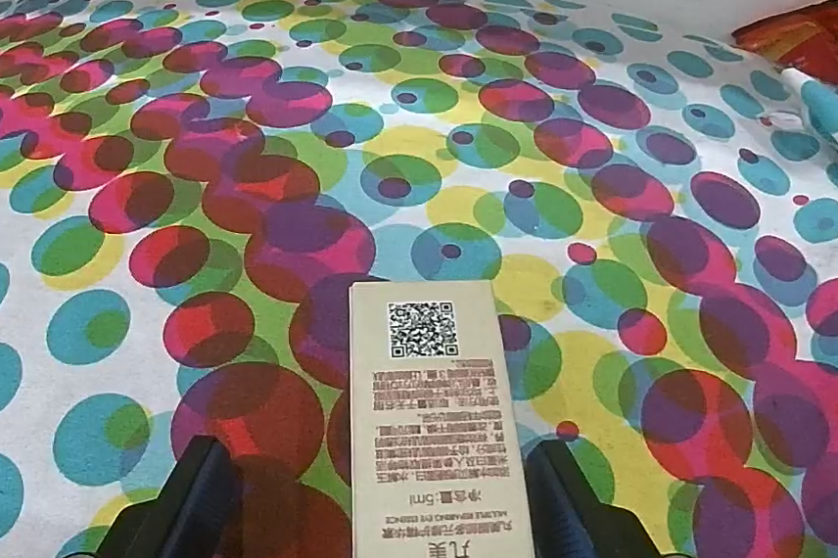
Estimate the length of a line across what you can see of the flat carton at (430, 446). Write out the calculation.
Actual size ≈ 2.8 cm
Edge pixels: (350, 449), (519, 444)
Size in the image = √((519 - 350)² + (449 - 444)²) = 169 px
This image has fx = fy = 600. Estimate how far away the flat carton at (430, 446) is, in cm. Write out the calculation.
Distance = focal length × actual size / size in the image = 600 × 2.8 / 169 = 9.9 cm
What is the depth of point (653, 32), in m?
0.259
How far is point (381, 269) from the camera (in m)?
0.161
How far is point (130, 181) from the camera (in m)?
0.184
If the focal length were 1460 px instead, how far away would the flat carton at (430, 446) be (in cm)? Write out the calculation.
Distance = focal length × actual size / size in the image = 1460 × 2.8 / 169 = 24.2 cm
